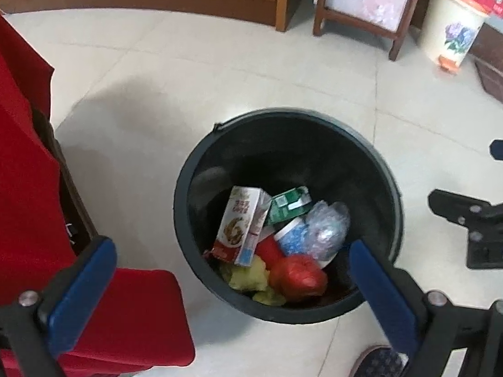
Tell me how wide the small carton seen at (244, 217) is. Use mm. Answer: That'd be about 57 mm.
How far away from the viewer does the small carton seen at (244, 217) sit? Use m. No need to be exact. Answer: About 0.38 m.
